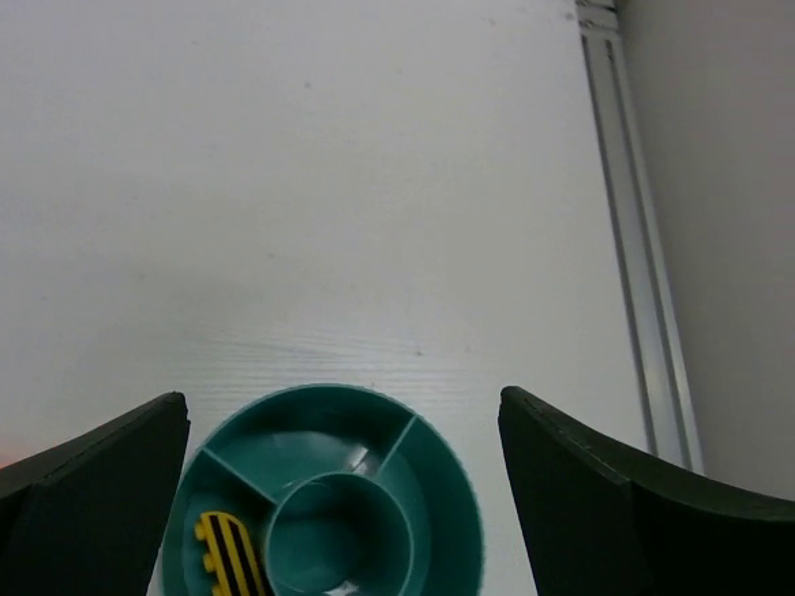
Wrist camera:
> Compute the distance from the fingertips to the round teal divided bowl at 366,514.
15.8cm
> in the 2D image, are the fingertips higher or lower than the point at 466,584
higher
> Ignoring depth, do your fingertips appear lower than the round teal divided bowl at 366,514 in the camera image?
no
